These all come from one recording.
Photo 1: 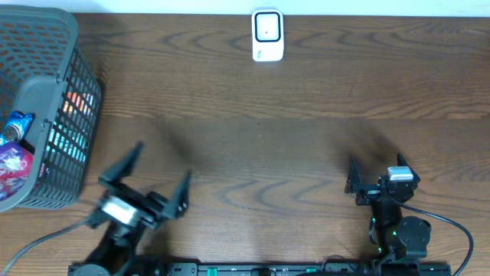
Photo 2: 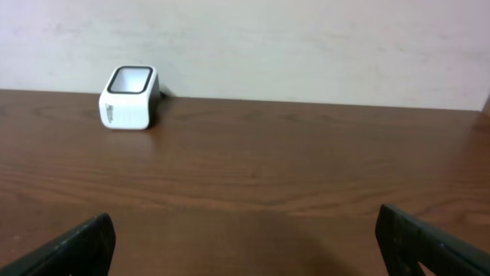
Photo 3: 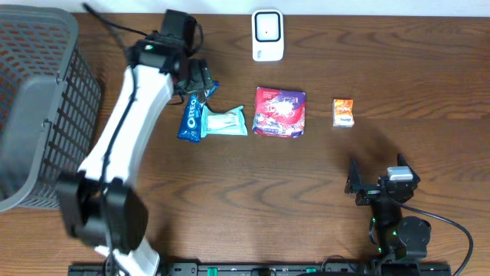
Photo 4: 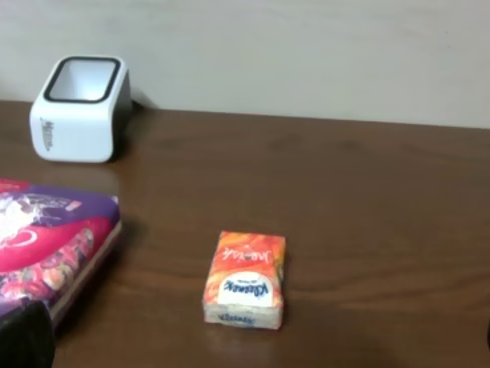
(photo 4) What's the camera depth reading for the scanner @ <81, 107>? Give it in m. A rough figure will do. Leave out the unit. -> 0.46
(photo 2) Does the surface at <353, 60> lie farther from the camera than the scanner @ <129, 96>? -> yes
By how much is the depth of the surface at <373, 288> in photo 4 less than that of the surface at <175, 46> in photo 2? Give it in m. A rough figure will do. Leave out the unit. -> 0.22
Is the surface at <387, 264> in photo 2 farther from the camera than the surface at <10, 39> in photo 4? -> no
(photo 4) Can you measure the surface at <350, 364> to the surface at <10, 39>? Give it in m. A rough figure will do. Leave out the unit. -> 0.58
